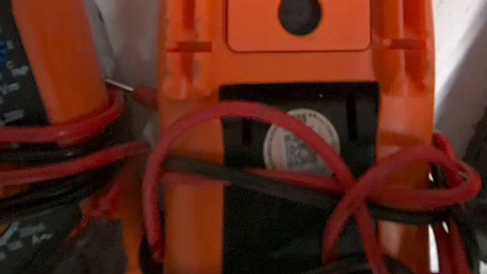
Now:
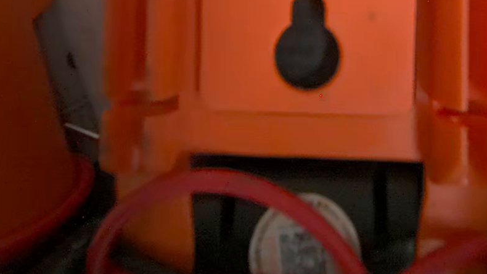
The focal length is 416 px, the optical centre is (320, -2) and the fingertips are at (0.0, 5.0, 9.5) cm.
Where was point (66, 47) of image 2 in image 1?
[96, 5]
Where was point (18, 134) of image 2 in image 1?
[75, 54]
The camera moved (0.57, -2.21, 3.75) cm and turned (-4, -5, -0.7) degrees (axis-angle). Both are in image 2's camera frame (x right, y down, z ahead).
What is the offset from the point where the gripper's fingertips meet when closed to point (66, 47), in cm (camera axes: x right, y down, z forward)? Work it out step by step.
In image 1: (96, 5)
Lens distortion: small
With the camera's turn undone = (96, 5) rotated by (4, 5, 0.7) degrees = (141, -26)
Disparity in x = 141 - 66 = 75 px
Pixels from centre = 141 - 320 = -179 px
Depth = (focal length * move right - pixels from centre * move ahead) / disparity = (416 * 0.57 - (-179) * 3.75) / 75 = (237.12 - (-671.25)) / 75 = 908.37 / 75 = 12.1 cm
Right of the camera = (x - centre x) * depth / focal length = (66 - 320) * 12.1 / 416 = -7.4 cm
Down from the camera = (y - centre y) * depth / focal length = (47 - (-2)) * 12.1 / 416 = 1.4 cm
From the fingertips = (right, down, depth) - fingertips = (-7.4, 1.4, 12.1) - (0.0, 5.0, 9.5) = (-7.4, -3.6, 2.6) cm
Between the fingers? no
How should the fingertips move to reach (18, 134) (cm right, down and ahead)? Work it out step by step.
In image 1: (75, 54)
Lens distortion: small
With the camera's turn undone = (75, 54) rotated by (4, 5, 0.7) degrees = (123, 20)
Disparity in y = 20 - 134 = -114 px
Pixels from centre = 20 - (-2) = 22 px
Depth = (focal length * move down - pixels from centre * move ahead) / disparity = (416 * (-2.21) - 22 * 3.75) / (-114) = (-919.36 - 82.5) / (-114) = -1001.86 / (-114) = 8.8 cm
Right of the camera: about -6.4 cm
Down from the camera: about 2.7 cm
From the fingertips = (right, down, depth) - fingertips = (-6.4, 2.7, 8.8) - (0.0, 5.0, 9.5) = (-6.4, -2.3, -0.7) cm
Between the fingers? no
